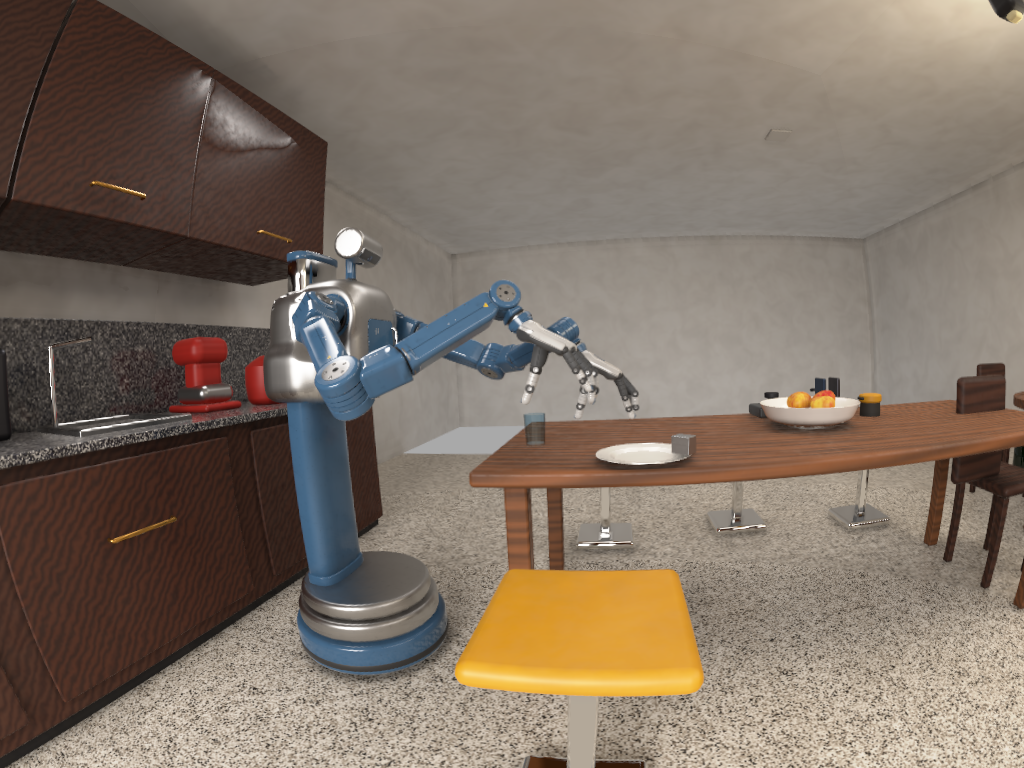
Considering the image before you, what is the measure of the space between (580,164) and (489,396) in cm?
447.6

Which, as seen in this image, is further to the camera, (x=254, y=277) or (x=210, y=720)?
(x=254, y=277)

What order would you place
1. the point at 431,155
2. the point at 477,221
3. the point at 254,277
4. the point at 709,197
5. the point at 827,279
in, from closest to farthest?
the point at 254,277 < the point at 431,155 < the point at 709,197 < the point at 477,221 < the point at 827,279

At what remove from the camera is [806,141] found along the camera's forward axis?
322.5cm

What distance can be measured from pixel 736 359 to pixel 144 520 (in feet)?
24.981

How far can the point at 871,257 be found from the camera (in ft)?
19.730

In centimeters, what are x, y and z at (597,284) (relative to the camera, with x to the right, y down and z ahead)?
(140.5, -163.5, 730.4)

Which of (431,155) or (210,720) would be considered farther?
(431,155)

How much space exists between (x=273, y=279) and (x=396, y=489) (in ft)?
7.042

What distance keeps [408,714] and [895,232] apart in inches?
325.58

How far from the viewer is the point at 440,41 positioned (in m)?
2.173

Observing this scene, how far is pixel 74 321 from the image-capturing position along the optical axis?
4.874 ft

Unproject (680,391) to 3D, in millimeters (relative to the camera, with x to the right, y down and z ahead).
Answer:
(2751, 122, 7119)

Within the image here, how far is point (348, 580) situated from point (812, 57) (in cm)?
394.4

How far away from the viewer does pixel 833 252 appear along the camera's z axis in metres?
6.357

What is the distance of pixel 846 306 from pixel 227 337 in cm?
861.2

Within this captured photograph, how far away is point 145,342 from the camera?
195.3 cm

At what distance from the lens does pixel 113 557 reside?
105.6cm

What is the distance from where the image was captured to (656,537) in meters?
2.560

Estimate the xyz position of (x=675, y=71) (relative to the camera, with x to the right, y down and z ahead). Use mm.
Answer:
(1120, -2141, 2483)

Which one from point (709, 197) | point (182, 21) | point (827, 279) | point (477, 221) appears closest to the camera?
point (182, 21)

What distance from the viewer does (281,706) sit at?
1.130 m

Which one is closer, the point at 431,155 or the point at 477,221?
the point at 431,155
